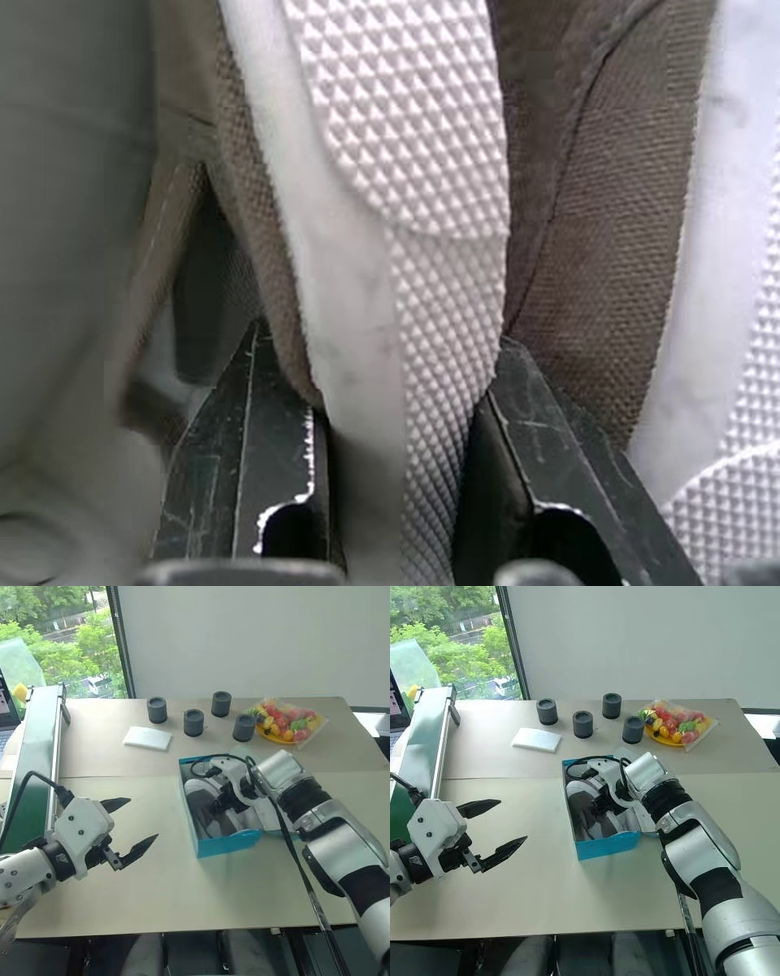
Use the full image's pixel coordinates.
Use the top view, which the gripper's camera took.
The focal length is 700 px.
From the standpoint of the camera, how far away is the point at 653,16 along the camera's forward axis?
8.2cm

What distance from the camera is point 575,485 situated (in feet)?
0.209

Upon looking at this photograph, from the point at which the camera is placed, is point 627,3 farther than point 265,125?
Yes

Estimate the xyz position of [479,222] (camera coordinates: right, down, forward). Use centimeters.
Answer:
(0.8, -0.6, 6.4)

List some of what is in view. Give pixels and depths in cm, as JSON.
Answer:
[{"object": "shoe", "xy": [408, 197], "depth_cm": 6.1}]

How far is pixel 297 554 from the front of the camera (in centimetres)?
6.2

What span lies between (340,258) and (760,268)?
4.4cm

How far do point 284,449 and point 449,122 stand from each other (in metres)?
0.033

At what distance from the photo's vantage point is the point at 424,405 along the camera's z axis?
6.7 centimetres

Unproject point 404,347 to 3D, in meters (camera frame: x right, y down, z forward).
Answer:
(0.001, 0.005, 0.064)

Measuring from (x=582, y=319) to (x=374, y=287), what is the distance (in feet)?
0.112

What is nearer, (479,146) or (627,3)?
(479,146)

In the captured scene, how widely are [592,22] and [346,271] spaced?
0.047 meters

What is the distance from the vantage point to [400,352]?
0.211 feet

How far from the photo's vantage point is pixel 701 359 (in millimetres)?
76

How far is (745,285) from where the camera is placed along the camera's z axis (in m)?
0.075

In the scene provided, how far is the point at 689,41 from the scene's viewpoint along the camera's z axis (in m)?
0.080
